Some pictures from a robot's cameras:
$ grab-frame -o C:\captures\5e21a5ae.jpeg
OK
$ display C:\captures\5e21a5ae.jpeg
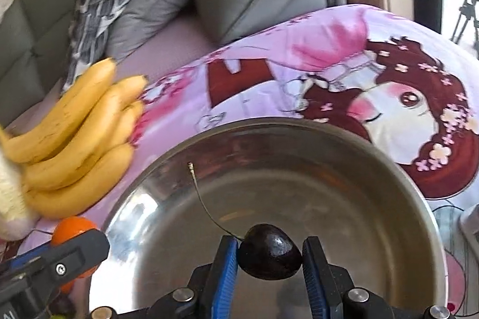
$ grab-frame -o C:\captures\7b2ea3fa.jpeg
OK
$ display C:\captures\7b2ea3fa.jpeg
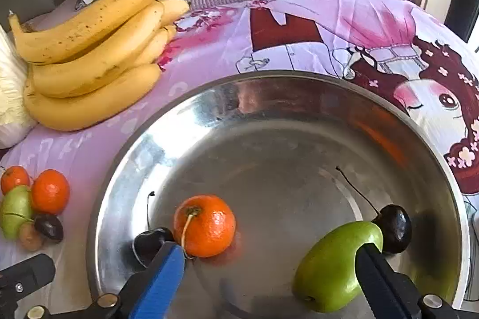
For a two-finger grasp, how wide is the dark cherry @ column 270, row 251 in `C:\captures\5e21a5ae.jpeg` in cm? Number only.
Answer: 2.8
